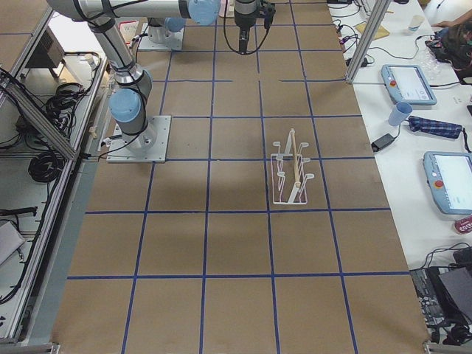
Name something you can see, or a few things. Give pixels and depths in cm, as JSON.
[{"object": "white wire cup rack", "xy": [289, 181], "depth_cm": 111.2}, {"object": "aluminium frame post", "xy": [378, 15], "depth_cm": 109.9}, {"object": "blue plaid folded umbrella", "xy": [418, 125], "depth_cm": 132.4}, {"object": "blue cup on desk", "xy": [401, 110], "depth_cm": 130.3}, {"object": "black power adapter", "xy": [387, 138], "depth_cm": 130.0}]
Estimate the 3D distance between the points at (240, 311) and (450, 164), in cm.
110.9
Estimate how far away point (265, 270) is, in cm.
95.2
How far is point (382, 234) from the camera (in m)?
1.01
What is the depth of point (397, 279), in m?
0.93
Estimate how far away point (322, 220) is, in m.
1.04
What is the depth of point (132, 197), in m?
1.09
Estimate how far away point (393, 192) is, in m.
1.18
